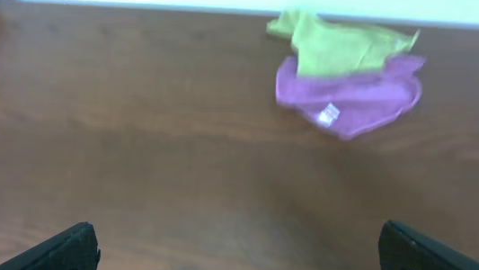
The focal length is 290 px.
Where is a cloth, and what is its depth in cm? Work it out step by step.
Pixel: (350, 103)
Endpoints: (277, 98), (420, 96)
Apparent size = √((420 − 277)² + (98 − 96)²) = 143 px
True size ≈ 22.0 cm
Depth = focal length × true size ÷ apparent size = 290 × 22.0 ÷ 143 = 44.6 cm
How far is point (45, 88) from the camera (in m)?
0.48
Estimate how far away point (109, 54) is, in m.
0.54
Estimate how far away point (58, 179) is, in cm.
38.2
